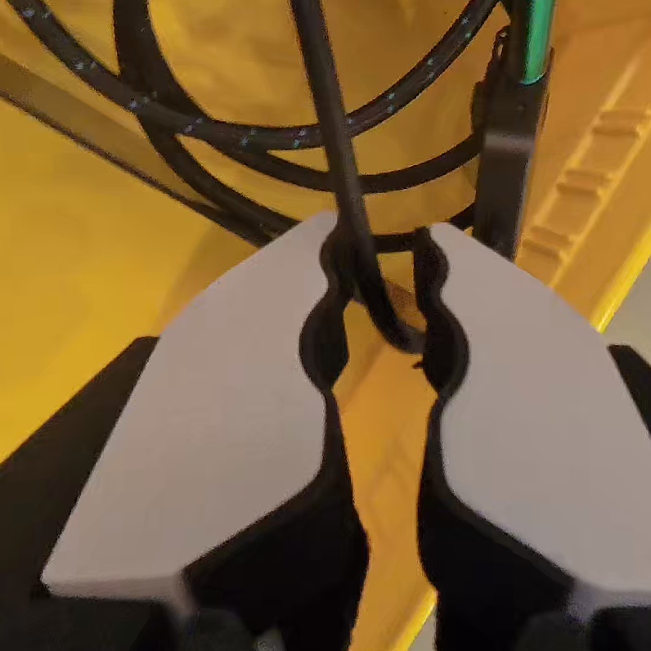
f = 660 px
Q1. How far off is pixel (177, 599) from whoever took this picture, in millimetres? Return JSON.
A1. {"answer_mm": 66}

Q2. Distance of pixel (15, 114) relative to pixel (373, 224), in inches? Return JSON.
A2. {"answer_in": 5}

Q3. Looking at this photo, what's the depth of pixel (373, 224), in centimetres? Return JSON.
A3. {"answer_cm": 27}

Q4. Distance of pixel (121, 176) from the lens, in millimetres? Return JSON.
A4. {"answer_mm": 246}

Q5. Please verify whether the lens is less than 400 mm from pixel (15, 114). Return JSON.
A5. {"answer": true}

